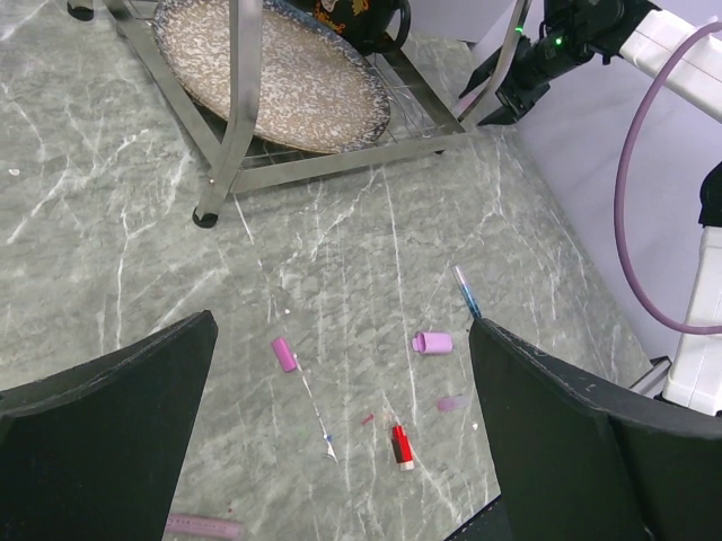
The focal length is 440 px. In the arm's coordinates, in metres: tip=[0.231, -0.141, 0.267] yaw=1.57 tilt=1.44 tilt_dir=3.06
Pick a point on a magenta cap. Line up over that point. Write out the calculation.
Magenta cap: pixel (426, 343)
Going straight down, the gripper lands at: (190, 441)
Error right in the picture ≈ 0.223 m
Error up in the picture ≈ 0.121 m
Picture right, in the arm's axes = (cos(yaw), sin(yaw)) = (cos(1.57), sin(1.57)) = (0.001, 1.000)
Picture up, in the arm's axes = (-sin(yaw), cos(yaw)) = (-1.000, 0.001)
Move = error right × picture right + error up × picture up = 0.223 × (0.001, 1.000) + 0.121 × (-1.000, 0.001) = (-0.121, 0.223) m
Goal = tip + move = (0.231, -0.141) + (-0.121, 0.223) = (0.110, 0.082) m
Length of the move = √((-0.121)² + 0.223²) = 0.254 m
Lined up to begin with (within 0.02 m)? 0.254 ≥ 0.02, so no
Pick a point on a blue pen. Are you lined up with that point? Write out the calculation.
Blue pen: pixel (463, 282)
Going straight down, the gripper lands at: (190, 441)
Error right in the picture ≈ 0.299 m
Error up in the picture ≈ 0.224 m
Picture right, in the arm's axes = (cos(yaw), sin(yaw)) = (cos(1.57), sin(1.57)) = (0.001, 1.000)
Picture up, in the arm's axes = (-sin(yaw), cos(yaw)) = (-1.000, 0.001)
Move = error right × picture right + error up × picture up = 0.299 × (0.001, 1.000) + 0.224 × (-1.000, 0.001) = (-0.224, 0.299) m
Goal = tip + move = (0.231, -0.141) + (-0.224, 0.299) = (0.007, 0.158) m
Length of the move = √((-0.224)² + 0.299²) = 0.374 m
Lined up (within 0.02 m)? 0.374 ≥ 0.02, so no
